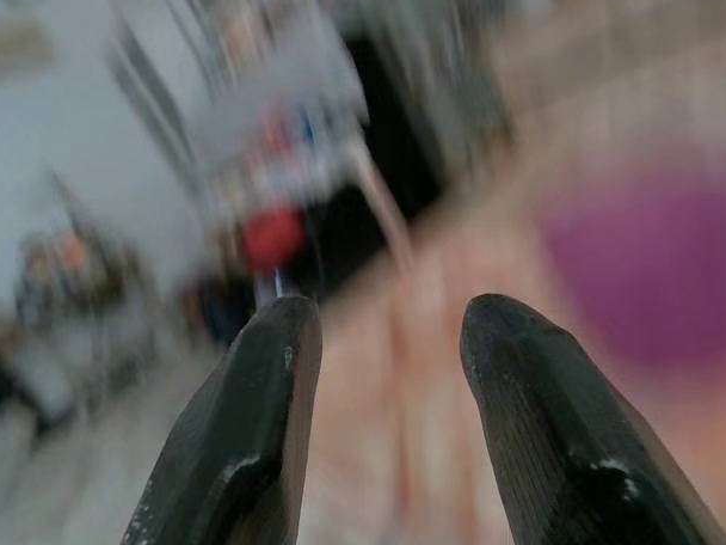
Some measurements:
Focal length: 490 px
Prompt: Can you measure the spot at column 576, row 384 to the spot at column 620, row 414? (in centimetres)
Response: Approximately 0.6 cm.

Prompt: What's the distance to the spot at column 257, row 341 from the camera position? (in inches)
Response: Approximately 2.9 in.

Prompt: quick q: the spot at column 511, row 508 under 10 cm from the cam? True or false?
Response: True.

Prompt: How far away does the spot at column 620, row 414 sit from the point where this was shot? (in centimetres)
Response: Approximately 6.2 cm.

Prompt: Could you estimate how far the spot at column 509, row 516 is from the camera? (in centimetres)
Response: Approximately 7.6 cm.

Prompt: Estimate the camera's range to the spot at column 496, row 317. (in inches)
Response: Approximately 3.4 in.

